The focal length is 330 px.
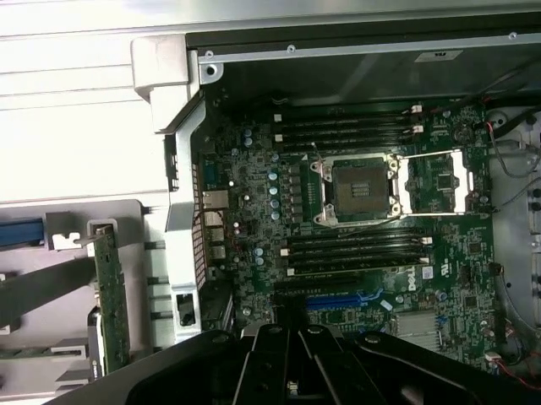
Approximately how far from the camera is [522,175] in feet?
1.20

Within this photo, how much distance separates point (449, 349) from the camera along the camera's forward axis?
358 millimetres

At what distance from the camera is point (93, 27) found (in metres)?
0.36

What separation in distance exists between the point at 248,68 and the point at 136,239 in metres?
0.23

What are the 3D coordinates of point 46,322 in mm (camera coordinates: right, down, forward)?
(-248, 129, 365)

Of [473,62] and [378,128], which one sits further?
[378,128]

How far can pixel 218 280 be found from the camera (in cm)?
33.7

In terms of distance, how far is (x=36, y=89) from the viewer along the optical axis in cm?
36.3

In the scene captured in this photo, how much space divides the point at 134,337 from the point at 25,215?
17.8cm

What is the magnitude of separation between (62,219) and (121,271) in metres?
0.08

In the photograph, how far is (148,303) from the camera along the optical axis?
36.9cm

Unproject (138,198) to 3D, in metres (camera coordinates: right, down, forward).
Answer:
(-0.146, -0.009, 0.369)

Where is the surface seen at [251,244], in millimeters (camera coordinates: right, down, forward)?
(-19, 40, 351)

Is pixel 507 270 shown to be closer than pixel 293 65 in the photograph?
No

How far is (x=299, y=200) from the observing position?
1.130 ft

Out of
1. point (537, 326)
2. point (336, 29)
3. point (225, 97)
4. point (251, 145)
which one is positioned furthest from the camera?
point (537, 326)

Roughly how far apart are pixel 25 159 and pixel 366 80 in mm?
368

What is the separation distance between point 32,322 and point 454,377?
42.8 centimetres

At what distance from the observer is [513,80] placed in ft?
1.00

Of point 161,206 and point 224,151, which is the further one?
point 161,206

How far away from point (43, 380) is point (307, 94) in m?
0.42

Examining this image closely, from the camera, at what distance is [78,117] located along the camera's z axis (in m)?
0.36

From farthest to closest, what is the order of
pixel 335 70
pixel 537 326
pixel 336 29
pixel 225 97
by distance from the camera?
pixel 537 326 > pixel 225 97 > pixel 335 70 > pixel 336 29
